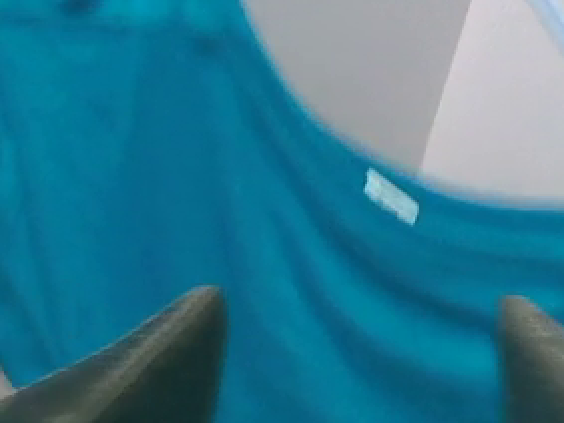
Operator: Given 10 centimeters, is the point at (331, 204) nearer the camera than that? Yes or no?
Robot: No.
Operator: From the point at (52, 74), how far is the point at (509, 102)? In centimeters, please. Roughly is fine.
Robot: Approximately 69 centimeters.
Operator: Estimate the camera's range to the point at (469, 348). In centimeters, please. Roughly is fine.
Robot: That's 30 centimeters.
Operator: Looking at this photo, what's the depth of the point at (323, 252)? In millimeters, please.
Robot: About 315 millimeters from the camera.
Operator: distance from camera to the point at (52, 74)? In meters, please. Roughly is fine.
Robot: Depth: 0.35 meters.
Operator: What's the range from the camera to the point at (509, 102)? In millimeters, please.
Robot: The camera is 922 millimeters from the point at (509, 102).
